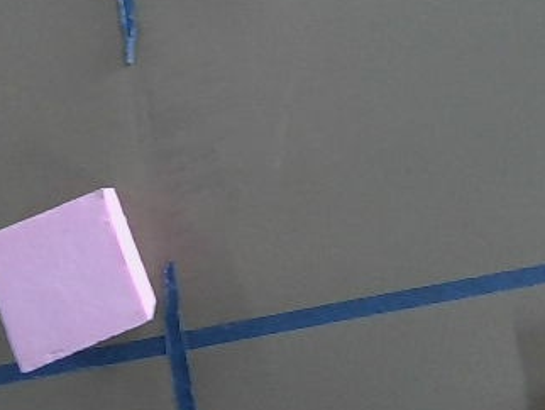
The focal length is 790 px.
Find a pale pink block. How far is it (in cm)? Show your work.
Pixel: (65, 271)
Edge pixels: (40, 213), (93, 344)
Size in the image = sqrt((93 - 40)**2 + (344 - 213)**2) = 141 px
Actual size ~ 6.1 cm
Depth = focal length * actual size / size in the image = 790 * 6.1 / 141 = 34.2 cm
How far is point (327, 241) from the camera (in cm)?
41.0
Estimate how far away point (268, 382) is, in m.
0.403
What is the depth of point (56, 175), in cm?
40.7
